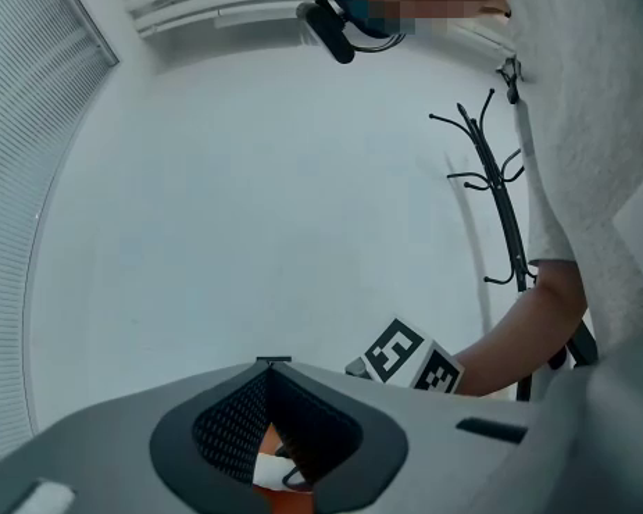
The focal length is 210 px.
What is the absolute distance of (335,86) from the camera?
96.6 cm

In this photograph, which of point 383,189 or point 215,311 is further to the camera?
point 383,189

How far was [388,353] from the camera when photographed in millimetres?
198

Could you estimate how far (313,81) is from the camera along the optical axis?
0.97 metres

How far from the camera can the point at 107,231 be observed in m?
0.65

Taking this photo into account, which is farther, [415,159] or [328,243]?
[415,159]

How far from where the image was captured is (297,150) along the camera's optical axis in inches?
32.64

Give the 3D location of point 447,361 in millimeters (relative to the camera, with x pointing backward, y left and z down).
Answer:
(-174, -119, 93)

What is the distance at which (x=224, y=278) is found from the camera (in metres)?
0.67

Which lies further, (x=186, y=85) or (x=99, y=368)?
(x=186, y=85)

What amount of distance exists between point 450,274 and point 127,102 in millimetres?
1853

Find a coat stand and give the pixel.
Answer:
(499, 188)

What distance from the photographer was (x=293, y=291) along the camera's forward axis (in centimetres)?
68.8

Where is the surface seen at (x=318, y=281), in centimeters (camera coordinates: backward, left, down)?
(-70.4, 0.8, 8.1)

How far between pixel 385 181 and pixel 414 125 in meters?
0.41

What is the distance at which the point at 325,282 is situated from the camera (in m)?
0.70

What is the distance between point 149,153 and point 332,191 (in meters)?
0.93

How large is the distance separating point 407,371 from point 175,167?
1.07 metres
